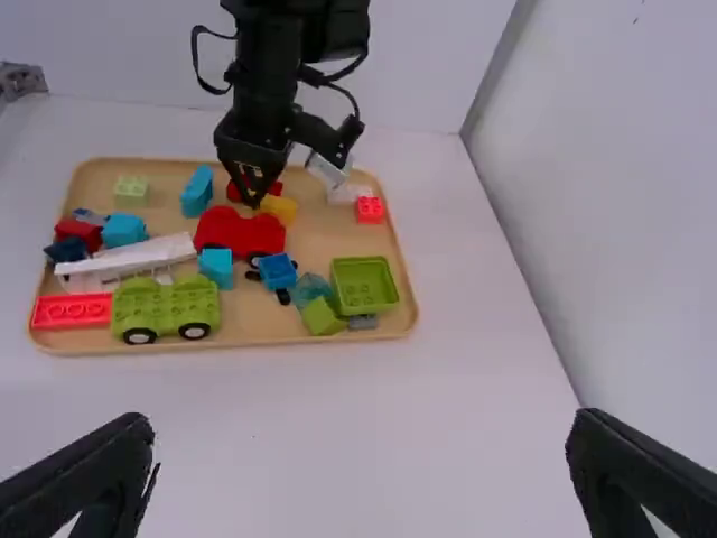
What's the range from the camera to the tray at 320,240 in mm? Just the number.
539

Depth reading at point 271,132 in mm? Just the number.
413

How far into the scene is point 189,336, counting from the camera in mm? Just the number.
416

